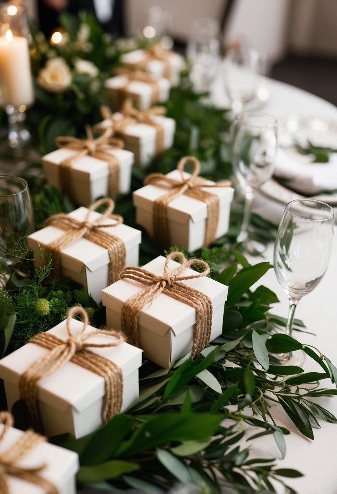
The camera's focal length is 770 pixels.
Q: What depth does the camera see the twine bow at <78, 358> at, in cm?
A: Maybe 52.0cm.
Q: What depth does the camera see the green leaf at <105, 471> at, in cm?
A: Maybe 48.5cm.
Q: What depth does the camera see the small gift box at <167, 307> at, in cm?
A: Maybe 56.0cm.
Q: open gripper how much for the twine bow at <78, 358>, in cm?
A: Best guess: 7.3cm.
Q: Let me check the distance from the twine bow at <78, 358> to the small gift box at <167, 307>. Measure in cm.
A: Somewhere around 7.9cm.
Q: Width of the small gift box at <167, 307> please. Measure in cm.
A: It's about 8.4cm across.
